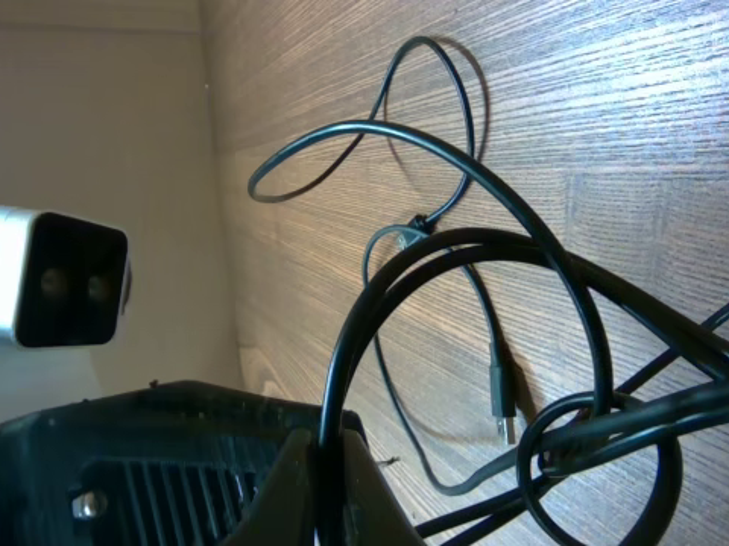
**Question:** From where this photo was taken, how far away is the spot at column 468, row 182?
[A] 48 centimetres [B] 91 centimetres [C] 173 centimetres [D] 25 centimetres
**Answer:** D

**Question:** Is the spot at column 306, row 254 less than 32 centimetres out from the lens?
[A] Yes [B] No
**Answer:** B

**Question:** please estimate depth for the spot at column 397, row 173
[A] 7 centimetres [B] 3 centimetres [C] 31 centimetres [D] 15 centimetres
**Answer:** C

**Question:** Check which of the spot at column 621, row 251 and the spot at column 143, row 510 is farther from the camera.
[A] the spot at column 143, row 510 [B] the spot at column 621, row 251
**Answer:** B

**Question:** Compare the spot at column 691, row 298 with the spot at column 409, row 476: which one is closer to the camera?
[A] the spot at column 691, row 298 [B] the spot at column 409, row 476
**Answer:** A

